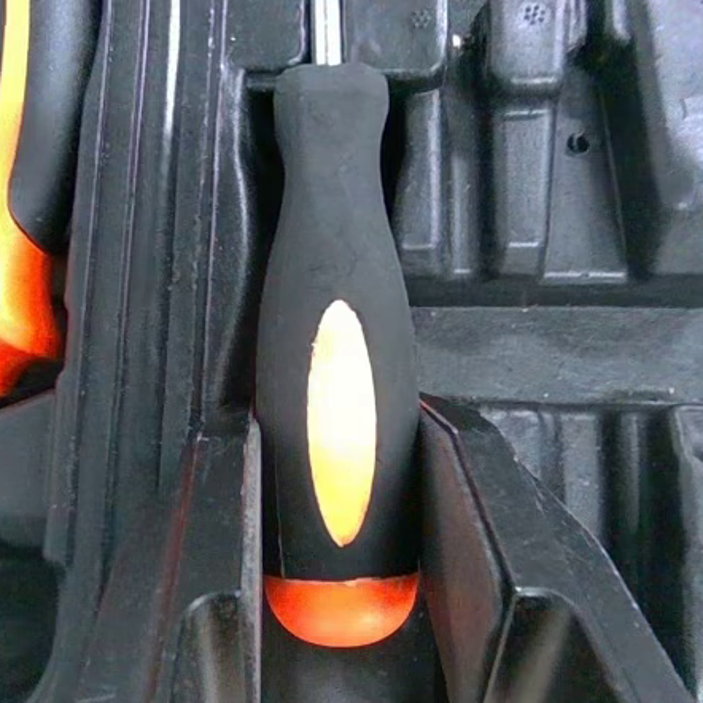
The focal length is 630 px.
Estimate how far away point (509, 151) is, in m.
0.095
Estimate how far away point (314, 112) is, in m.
0.086
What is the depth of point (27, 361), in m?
0.099
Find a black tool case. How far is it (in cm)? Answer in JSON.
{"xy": [587, 183], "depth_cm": 9.9}
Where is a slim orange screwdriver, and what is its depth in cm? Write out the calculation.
Position in the image: (336, 369)
Edge pixels: (260, 323), (411, 323)
Apparent size = 411 - 260 = 151 px
Real size: about 2.0 cm
Depth = focal length * real size / apparent size = 630 * 2.0 / 151 = 8.3 cm
